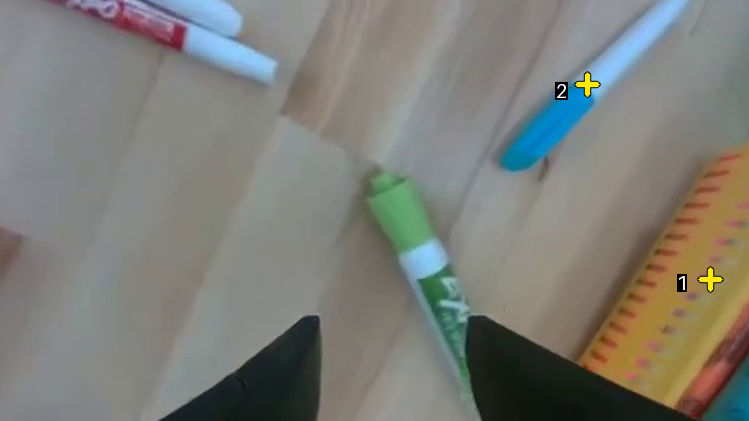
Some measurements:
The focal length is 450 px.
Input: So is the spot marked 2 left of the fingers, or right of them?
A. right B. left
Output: A. right
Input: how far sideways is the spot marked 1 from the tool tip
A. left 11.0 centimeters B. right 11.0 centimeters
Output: B. right 11.0 centimeters
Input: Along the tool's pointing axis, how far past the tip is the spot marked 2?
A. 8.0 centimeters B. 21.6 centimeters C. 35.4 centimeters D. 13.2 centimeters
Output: A. 8.0 centimeters
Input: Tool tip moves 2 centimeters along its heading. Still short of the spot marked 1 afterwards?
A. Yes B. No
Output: A. Yes
